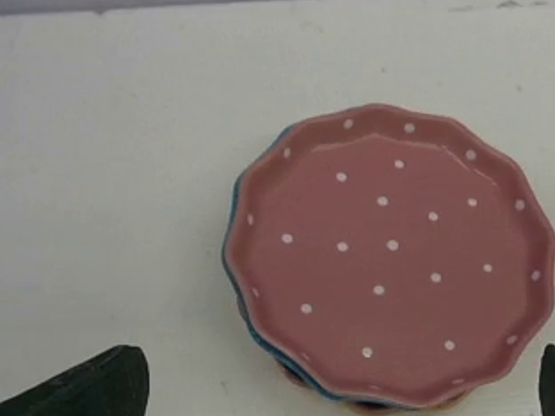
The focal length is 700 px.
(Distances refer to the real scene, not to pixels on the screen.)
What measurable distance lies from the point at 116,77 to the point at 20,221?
131 mm

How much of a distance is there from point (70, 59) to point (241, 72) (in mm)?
131

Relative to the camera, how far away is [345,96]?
53.7cm

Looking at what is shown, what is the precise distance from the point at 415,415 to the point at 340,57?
0.280m

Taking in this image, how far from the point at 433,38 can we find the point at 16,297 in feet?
1.190

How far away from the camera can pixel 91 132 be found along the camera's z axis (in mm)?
540

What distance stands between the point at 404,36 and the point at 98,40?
0.782 feet

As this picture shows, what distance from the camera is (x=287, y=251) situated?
0.408m

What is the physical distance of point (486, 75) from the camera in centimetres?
53.8

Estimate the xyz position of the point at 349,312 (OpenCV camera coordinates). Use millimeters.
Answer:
(41, 59, 391)

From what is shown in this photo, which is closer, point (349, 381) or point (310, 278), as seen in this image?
point (349, 381)

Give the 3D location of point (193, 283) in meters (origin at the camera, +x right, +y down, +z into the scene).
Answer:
(-0.056, 0.052, 0.481)

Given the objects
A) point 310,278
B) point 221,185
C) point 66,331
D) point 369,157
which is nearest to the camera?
point 310,278

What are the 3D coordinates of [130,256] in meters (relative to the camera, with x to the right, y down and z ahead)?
(-0.099, 0.035, 0.493)

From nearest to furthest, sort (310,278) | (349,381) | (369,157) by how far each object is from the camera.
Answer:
(349,381), (310,278), (369,157)

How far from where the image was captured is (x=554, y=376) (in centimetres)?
13.3

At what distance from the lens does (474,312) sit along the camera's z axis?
39.3cm

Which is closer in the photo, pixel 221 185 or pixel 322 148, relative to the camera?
pixel 322 148

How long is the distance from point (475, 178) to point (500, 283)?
0.072 m

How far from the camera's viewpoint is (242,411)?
0.440m

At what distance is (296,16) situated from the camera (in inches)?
22.57

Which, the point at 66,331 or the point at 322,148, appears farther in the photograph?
the point at 66,331

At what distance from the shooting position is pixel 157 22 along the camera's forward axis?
1.901 feet
